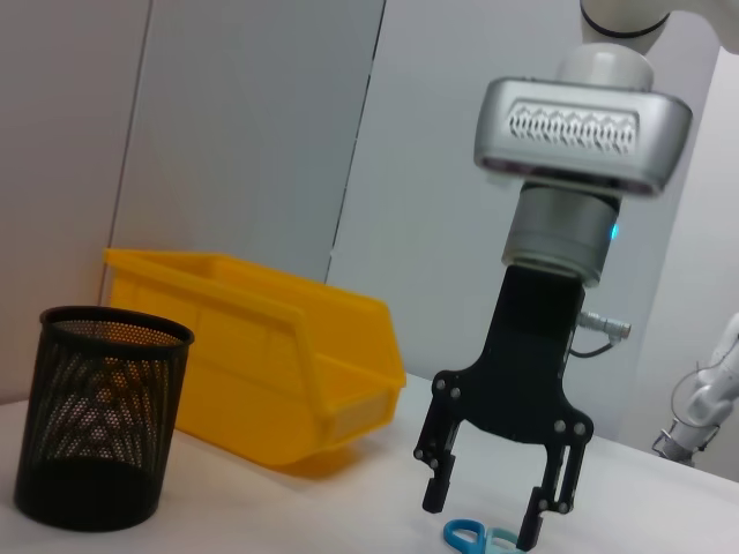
yellow bin (x, y):
[247, 352]
pixel [24, 297]/pixel [69, 508] closer to camera:
pixel [69, 508]
depth of pixel [730, 80]:
211 centimetres
